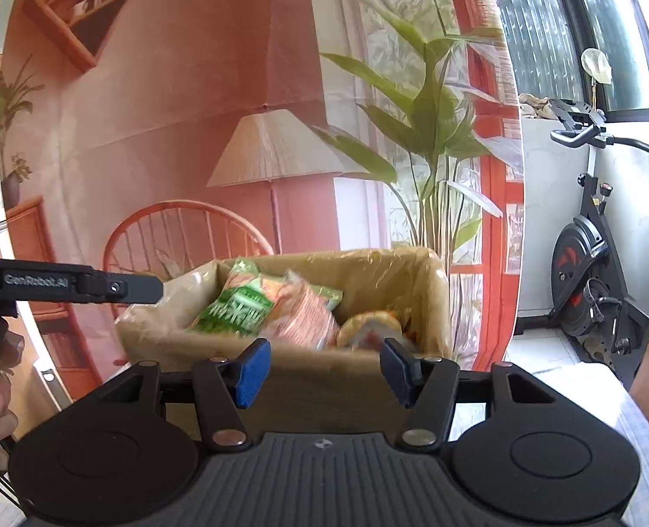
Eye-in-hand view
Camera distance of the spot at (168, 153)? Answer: 51.1cm
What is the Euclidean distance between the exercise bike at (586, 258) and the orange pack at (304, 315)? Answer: 114.9cm
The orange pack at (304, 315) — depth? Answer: 27.6cm
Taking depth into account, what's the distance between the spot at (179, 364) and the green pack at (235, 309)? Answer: 9.5cm
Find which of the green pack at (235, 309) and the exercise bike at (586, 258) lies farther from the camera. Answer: The exercise bike
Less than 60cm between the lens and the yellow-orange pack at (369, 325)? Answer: Yes
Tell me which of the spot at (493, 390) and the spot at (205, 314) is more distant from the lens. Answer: The spot at (205, 314)
